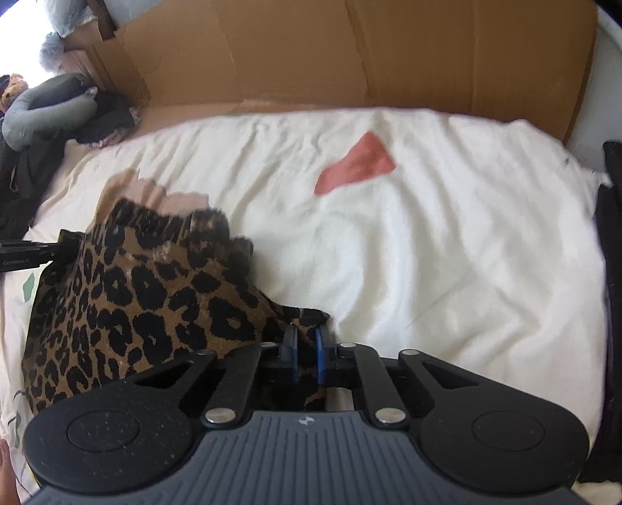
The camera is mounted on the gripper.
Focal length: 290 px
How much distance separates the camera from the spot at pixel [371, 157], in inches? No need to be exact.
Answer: Around 9 inches
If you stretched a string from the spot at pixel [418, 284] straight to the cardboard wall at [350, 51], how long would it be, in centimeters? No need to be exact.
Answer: Around 25 centimeters
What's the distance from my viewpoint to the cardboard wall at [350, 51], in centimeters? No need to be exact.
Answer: Around 24 centimeters
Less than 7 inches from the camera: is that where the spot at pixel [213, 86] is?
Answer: No
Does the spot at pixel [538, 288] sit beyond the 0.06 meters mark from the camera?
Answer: Yes
